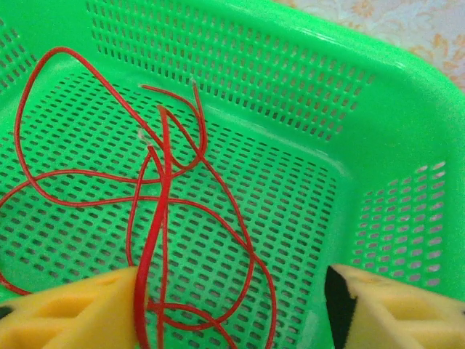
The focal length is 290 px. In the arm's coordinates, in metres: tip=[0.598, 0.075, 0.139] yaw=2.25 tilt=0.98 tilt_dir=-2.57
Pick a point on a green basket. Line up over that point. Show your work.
Green basket: pixel (336, 131)
Going straight down, the gripper lands at: (210, 309)
Error right in the picture: about 0.101 m
Error up in the picture: about 0.133 m
Picture right, in the arm's axes = (cos(yaw), sin(yaw)) = (cos(2.25), sin(2.25)) = (-0.628, 0.778)
Picture up, in the arm's axes = (-sin(yaw), cos(yaw)) = (-0.778, -0.628)
Move = error right * picture right + error up * picture up = 0.101 * (-0.628, 0.778) + 0.133 * (-0.778, -0.628) = (-0.167, -0.005) m
Goal = tip + move = (0.598, 0.075) + (-0.167, -0.005) = (0.431, 0.070) m
Distance to move = sqrt((-0.167)^2 + (-0.005)^2) = 0.167 m
Lined up to begin with (within 0.02 m)? 0.167 >= 0.02, so no
